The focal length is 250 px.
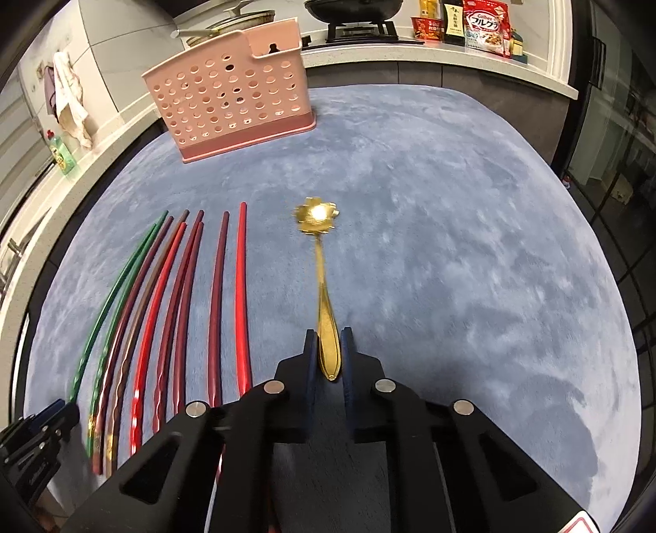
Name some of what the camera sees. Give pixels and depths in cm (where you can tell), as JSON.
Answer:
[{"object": "cereal box", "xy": [485, 24]}, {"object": "gold flower-shaped spoon", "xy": [319, 262], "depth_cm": 14.8}]

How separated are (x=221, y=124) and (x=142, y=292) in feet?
0.673

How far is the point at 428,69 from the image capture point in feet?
1.460

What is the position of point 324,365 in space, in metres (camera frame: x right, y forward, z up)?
(-0.003, 0.118, -0.043)

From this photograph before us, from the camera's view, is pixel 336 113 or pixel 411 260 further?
pixel 336 113

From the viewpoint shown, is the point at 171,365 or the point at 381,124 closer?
the point at 171,365

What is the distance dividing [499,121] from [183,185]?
41.7 centimetres

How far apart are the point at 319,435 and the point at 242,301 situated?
86 mm

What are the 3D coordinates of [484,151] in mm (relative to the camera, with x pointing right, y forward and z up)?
(159, 203, 128)

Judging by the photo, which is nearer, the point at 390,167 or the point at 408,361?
the point at 408,361

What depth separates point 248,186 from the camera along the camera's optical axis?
0.692 ft

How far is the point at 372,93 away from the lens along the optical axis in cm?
32.5

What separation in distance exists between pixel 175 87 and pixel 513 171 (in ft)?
1.197

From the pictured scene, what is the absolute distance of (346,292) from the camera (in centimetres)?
14.0

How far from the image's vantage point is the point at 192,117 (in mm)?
223

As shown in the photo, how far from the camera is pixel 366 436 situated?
6.5 cm

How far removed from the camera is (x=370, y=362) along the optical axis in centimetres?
9.4

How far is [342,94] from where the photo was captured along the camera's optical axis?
0.336 m
